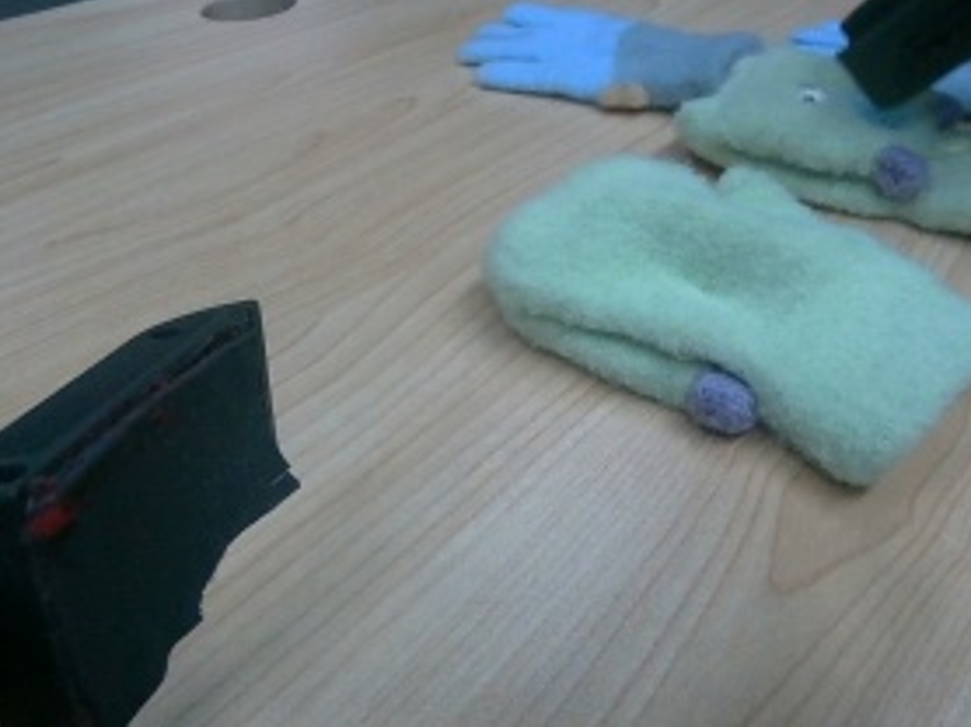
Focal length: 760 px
### What's the range from the camera to the plain mitten?
A. 46.2 inches
B. 6.9 inches
C. 13.0 inches
D. 24.5 inches
B.

### The plain mitten, length end to end?
A. 4.2 inches
B. 2.8 inches
C. 6.2 inches
D. 1.8 inches
A.

